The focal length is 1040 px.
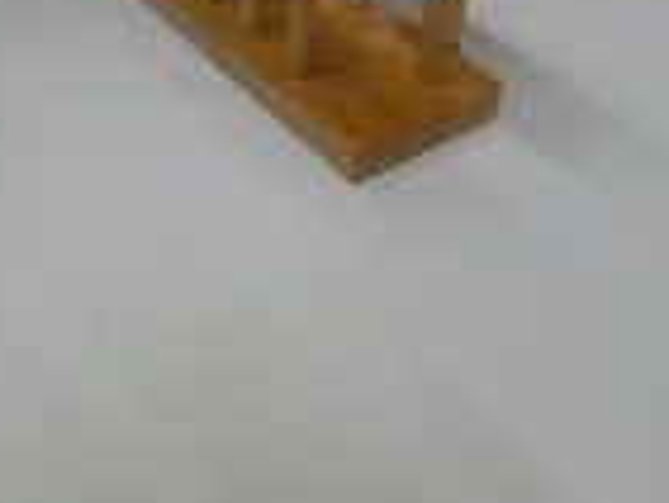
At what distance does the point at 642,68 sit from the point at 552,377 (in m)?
0.161

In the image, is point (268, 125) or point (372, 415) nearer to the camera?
point (372, 415)

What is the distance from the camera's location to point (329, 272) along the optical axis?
1.033 feet

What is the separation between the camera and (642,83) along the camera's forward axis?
394 mm

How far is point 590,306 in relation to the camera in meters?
0.314

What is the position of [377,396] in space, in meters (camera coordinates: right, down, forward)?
(0.011, 0.038, 0.284)

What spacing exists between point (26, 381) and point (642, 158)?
0.218 metres

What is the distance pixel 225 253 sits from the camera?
0.317m

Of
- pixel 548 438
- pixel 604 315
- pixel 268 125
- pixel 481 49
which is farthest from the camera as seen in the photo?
pixel 481 49

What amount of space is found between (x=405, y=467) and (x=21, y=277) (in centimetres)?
12.5

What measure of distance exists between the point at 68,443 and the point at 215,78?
163 millimetres

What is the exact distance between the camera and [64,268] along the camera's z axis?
1.009 ft

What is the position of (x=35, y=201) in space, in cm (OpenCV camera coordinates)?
(-9.7, -1.6, 32.7)

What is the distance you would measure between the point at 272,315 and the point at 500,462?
0.246 ft

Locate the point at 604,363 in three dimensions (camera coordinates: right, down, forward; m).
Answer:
(0.075, 0.030, 0.299)

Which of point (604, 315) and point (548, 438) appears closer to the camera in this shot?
point (548, 438)

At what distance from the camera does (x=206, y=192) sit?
0.335 meters

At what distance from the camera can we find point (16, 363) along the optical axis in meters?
0.282

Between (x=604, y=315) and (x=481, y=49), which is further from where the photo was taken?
(x=481, y=49)

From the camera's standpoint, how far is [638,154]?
1.199 ft

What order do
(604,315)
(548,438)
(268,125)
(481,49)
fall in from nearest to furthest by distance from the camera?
(548,438), (604,315), (268,125), (481,49)

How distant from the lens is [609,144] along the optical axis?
36.7 cm

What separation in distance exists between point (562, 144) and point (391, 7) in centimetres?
7.7
